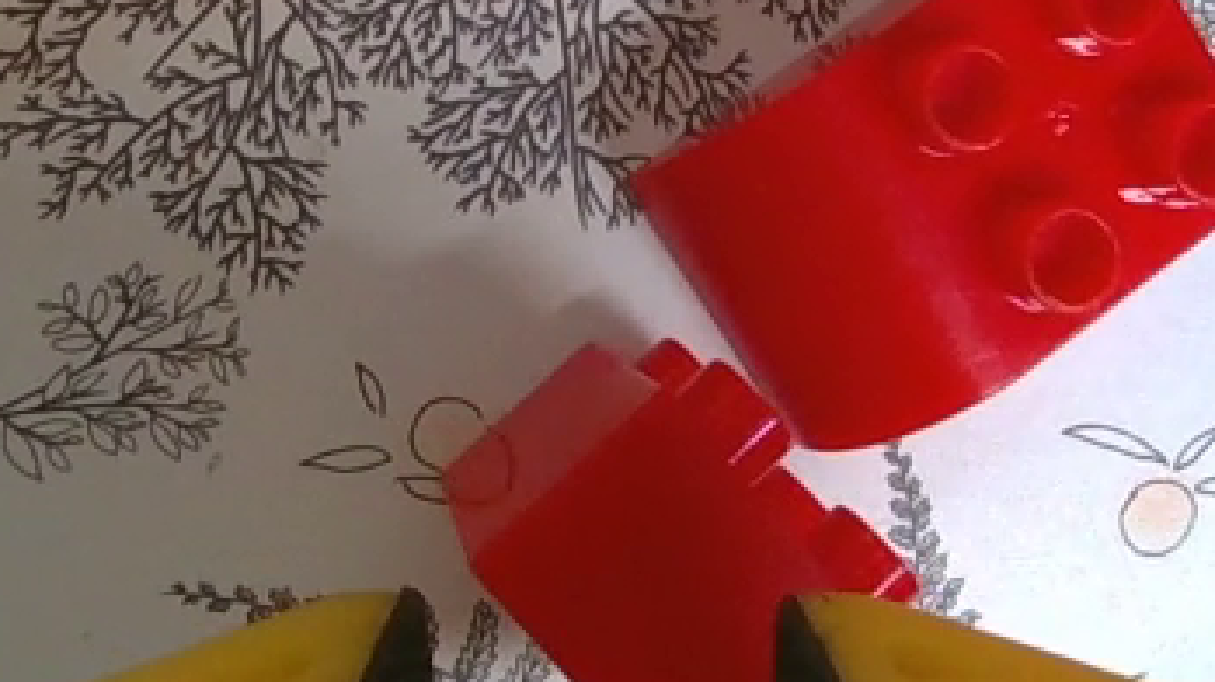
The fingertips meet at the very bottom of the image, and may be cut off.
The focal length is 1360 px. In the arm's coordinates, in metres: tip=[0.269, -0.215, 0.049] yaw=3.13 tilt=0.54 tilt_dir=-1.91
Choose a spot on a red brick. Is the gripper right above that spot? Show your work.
Red brick: pixel (656, 593)
Spot straight below the gripper: (577, 612)
Offset right in the image ≈ 0.006 m
Offset up in the image ≈ 0.001 m
Image right, in the arm's axes = (cos(yaw), sin(yaw)) = (cos(3.13), sin(3.13)) = (-1.000, 0.012)
Image up, in the arm's axes = (-sin(yaw), cos(yaw)) = (-0.012, -1.000)
Move = offset right × image right + offset up × image up = 0.006 × (-1.000, 0.012) + 0.001 × (-0.012, -1.000) = (-0.006, -0.001) m
Target = tip + move = (0.269, -0.215) + (-0.006, -0.001) = (0.263, -0.216) m
Length of the move = √((-0.006)² + (-0.001)²) = 0.006 m
Lined up (within 0.02 m)? 0.006 < 0.02, so yes
